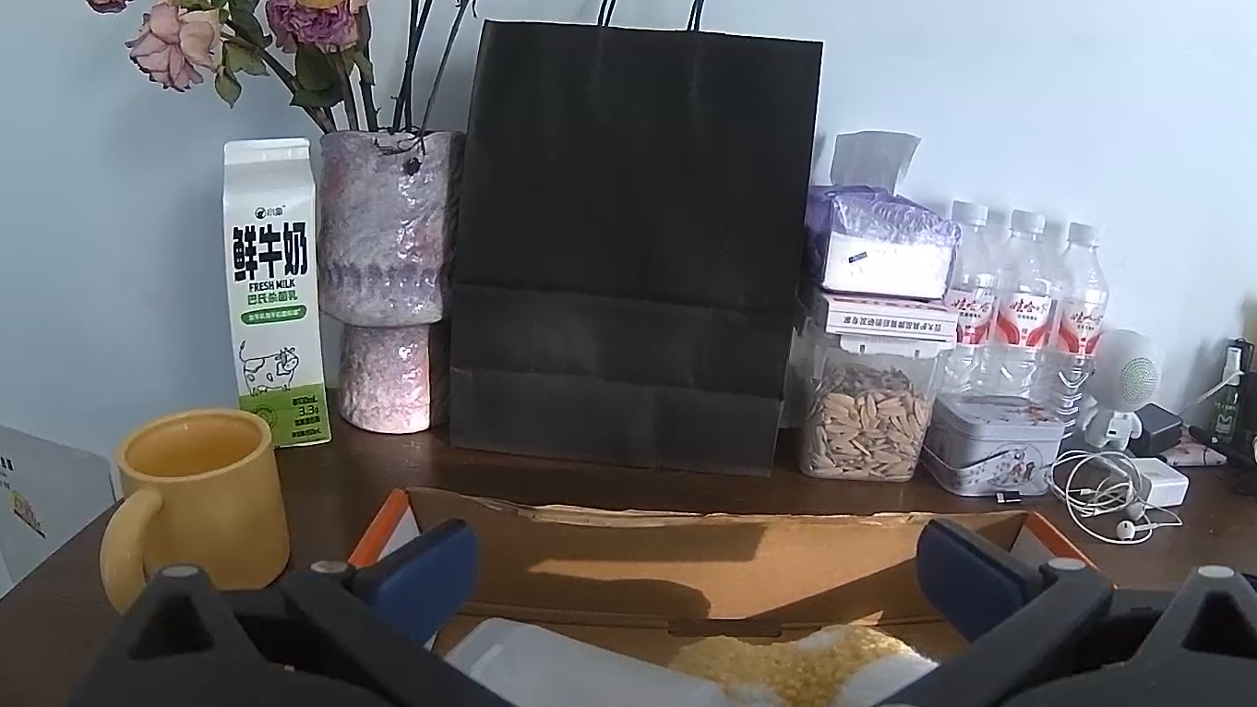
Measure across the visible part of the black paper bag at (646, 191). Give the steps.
Real size ≈ 24.7 cm
Edges: (463, 172), (804, 209)
Size in pixels = √((804 − 463)² + (209 − 172)²) = 343 px
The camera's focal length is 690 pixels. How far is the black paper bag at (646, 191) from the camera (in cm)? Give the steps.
Depth = focal length × real size / size in pixels = 690 × 24.7 / 343 = 49.7 cm
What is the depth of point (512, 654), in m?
0.187
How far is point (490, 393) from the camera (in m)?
0.507
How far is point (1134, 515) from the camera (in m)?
0.475
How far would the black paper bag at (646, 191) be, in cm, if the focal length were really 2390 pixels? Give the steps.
Depth = focal length × real size / size in pixels = 2390 × 24.7 / 343 = 172.1 cm
